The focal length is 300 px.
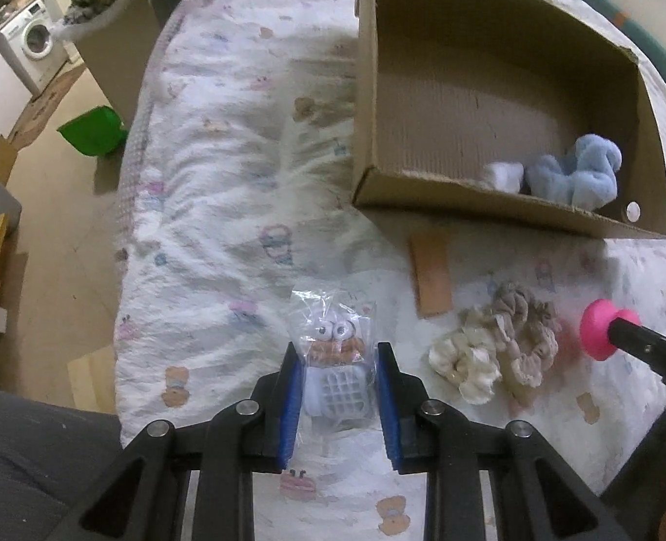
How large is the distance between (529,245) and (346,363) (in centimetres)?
18.9

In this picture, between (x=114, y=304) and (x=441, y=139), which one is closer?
(x=441, y=139)

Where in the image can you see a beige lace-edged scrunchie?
[522, 335]

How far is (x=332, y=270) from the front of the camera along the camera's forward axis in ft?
0.618

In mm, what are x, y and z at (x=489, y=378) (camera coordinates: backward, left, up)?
(-149, -91, -63)

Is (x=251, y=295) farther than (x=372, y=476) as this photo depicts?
Yes

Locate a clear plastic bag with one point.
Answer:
[335,369]

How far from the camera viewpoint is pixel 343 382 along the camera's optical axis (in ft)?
0.349

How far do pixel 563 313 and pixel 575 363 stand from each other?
0.043 meters

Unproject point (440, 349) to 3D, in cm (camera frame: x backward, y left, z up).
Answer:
(-18.0, -6.9, -5.1)

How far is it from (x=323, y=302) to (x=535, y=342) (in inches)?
5.83

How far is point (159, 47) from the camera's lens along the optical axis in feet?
0.894

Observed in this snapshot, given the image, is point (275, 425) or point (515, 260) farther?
point (515, 260)

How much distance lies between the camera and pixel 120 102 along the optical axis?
62.0 cm

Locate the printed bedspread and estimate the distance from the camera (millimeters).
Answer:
[226, 213], 198 millimeters

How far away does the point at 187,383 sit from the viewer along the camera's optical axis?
16.6 cm

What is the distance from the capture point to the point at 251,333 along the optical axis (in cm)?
18.1

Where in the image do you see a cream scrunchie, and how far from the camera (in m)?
[464, 363], 0.166 m

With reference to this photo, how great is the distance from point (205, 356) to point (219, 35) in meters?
0.329

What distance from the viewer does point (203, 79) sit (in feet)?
0.753

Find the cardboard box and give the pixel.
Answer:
[367,86]

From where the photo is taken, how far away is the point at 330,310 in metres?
0.121
